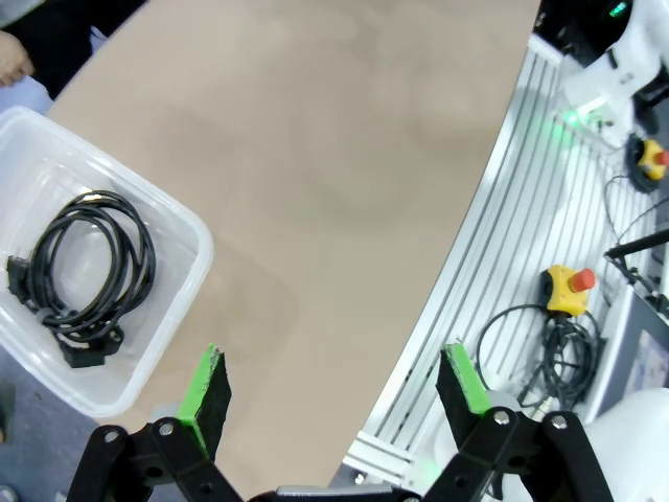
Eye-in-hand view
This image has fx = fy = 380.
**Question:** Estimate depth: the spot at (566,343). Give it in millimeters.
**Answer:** 614

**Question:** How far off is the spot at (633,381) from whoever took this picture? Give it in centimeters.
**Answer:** 56.6

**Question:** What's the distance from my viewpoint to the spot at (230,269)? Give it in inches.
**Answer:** 16.5

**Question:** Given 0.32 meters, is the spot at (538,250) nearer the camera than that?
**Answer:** no

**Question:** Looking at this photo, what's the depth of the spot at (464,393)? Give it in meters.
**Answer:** 0.109

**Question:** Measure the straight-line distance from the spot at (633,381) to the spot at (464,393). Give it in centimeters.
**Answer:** 75.7

